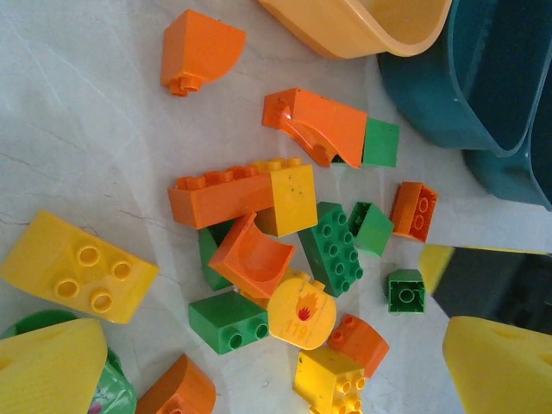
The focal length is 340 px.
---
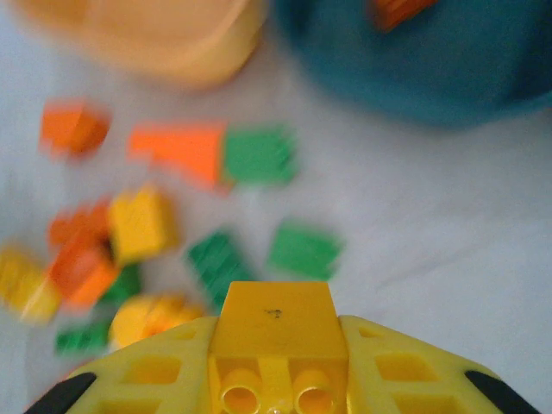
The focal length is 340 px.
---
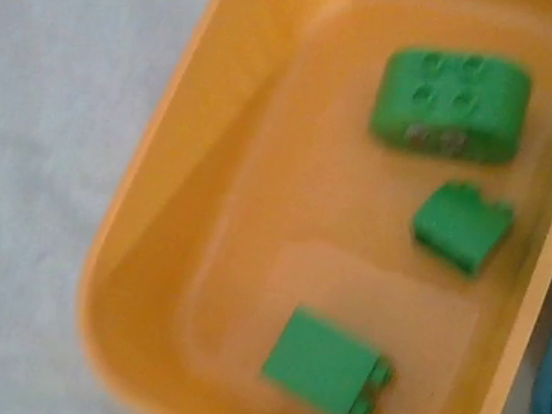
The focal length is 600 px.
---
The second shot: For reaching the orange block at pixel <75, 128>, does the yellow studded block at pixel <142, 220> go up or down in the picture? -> Up
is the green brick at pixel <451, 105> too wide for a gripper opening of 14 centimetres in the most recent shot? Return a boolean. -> False
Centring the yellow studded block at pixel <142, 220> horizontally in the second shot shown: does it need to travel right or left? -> Right
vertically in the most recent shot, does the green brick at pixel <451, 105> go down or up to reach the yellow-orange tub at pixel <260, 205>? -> Down
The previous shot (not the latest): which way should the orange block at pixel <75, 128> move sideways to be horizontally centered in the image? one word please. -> Right
